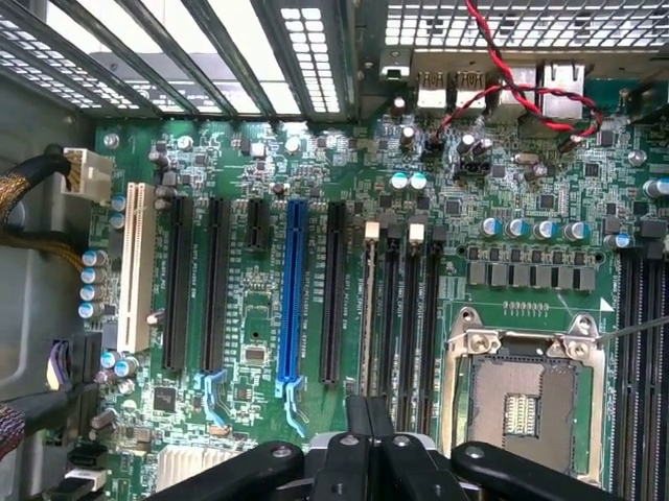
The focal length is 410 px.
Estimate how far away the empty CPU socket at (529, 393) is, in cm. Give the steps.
Real size ≈ 7.7 cm
Endpoints: (444, 389), (603, 398)
Size in the image = sqrt((603 - 444)^2 + (398 - 389)^2) = 159 px
Depth = focal length * real size / size in the image = 410 * 7.7 / 159 = 19.9 cm
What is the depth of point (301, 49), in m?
0.142
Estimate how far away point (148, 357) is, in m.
0.219
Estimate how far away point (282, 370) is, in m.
0.204
